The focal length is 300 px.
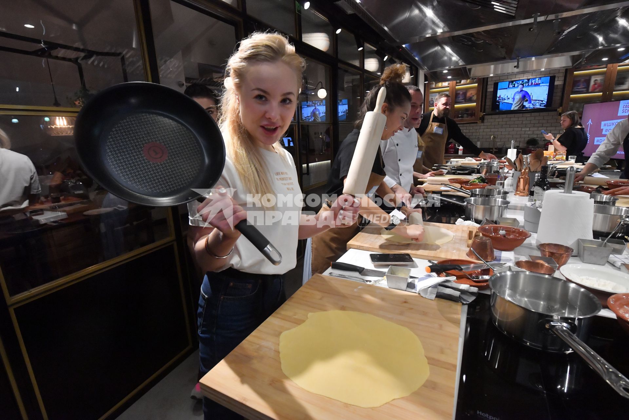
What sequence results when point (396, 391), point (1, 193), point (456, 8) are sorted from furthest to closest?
point (456, 8) → point (1, 193) → point (396, 391)

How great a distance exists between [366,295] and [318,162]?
2.92 metres

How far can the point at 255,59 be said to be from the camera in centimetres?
80

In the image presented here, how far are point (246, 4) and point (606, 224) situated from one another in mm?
2635

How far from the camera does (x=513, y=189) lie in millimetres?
2627

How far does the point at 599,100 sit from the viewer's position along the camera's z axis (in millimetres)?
5469

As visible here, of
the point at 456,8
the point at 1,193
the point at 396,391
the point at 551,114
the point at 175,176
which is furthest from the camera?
the point at 551,114

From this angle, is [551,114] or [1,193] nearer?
[1,193]

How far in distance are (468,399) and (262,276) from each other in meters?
0.59

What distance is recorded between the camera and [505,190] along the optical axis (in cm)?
232

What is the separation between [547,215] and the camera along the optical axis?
1.19 meters

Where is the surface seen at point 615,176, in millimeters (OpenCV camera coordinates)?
(3698, -409, 3680)

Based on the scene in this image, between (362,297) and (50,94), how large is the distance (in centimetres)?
154

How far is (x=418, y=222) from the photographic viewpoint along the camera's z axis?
140 centimetres

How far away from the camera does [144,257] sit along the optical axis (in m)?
1.66

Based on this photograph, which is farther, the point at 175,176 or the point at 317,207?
the point at 317,207

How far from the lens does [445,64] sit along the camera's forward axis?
11.6ft

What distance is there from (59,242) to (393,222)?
5.01 feet

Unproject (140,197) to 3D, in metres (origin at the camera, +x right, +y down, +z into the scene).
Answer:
(-0.40, -0.03, 0.68)

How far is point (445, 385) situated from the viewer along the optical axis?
1.89 feet

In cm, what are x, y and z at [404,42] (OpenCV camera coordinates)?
(74, -138, 246)

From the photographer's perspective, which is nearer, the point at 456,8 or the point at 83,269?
the point at 83,269

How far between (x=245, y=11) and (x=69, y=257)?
6.59ft
